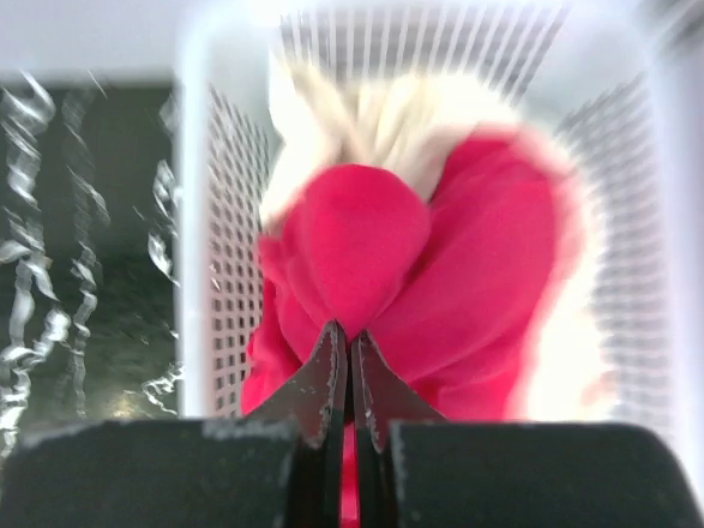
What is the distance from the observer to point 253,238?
11.47 inches

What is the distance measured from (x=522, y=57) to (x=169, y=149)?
252 millimetres

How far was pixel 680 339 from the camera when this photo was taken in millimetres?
244

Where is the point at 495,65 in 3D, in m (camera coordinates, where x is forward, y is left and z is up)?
(0.299, -0.091, 0.126)

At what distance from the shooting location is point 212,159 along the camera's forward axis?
0.253m

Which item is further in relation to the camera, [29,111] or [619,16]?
[29,111]

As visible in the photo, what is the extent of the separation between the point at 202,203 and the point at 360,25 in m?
0.134

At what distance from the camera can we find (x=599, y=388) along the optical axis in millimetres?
283

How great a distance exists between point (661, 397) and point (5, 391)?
1.398ft

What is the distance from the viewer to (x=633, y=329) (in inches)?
10.63

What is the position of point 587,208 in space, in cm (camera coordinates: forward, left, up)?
(29.1, -14.6, 3.5)

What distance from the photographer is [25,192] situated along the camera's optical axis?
344 millimetres

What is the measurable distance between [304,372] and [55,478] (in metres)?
0.071

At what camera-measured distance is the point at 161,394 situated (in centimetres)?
33.4

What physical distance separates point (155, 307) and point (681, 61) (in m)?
0.372

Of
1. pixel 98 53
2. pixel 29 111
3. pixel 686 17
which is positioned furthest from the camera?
pixel 29 111

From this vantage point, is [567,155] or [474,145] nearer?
[474,145]

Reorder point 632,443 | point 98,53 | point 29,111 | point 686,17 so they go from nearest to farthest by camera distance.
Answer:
point 632,443 → point 686,17 → point 98,53 → point 29,111

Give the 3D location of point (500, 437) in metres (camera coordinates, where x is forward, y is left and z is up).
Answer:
(0.033, -0.011, -0.012)

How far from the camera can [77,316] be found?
13.28 inches

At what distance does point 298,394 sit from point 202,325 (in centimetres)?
16.1

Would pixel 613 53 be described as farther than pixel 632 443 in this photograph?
Yes

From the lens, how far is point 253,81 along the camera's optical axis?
0.904 feet
